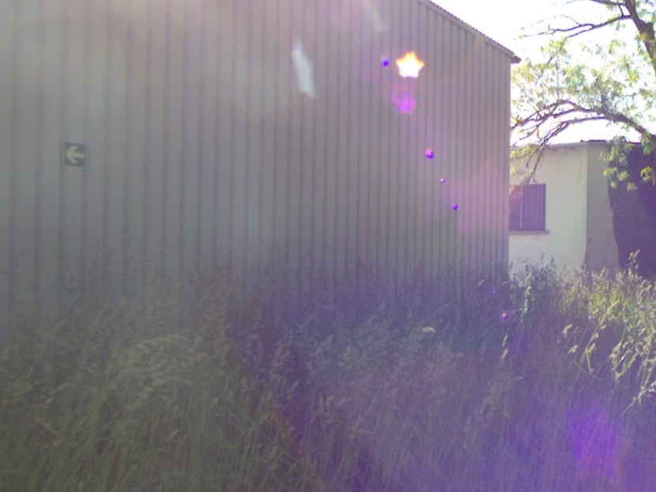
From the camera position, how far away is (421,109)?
32.9 feet

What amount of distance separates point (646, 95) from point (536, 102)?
3749 mm

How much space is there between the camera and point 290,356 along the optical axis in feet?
13.8

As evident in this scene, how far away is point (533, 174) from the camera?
72.8 feet

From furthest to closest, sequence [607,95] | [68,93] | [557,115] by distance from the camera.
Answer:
[557,115] → [607,95] → [68,93]

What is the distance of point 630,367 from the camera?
19.2ft

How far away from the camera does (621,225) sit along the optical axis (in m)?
22.6

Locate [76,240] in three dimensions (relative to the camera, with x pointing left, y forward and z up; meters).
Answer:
(1.95, 6.79, 0.04)

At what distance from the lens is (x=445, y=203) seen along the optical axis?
1043cm

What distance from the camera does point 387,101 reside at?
376 inches

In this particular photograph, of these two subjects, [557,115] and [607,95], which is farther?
[557,115]

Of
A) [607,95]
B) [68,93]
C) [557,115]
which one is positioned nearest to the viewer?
[68,93]

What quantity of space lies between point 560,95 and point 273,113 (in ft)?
37.0

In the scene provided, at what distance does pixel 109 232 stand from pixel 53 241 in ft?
1.56

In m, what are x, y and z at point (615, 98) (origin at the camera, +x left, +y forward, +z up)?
(-6.97, 18.12, 3.48)

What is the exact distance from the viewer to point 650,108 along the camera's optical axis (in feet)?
68.6

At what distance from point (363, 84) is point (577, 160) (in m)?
13.8

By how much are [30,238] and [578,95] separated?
14.2m

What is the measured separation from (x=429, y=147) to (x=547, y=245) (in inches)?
508

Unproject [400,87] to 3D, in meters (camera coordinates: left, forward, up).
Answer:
(-0.93, 9.73, 1.89)

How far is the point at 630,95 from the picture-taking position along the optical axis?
58.8ft

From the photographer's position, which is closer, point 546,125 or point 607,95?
point 607,95
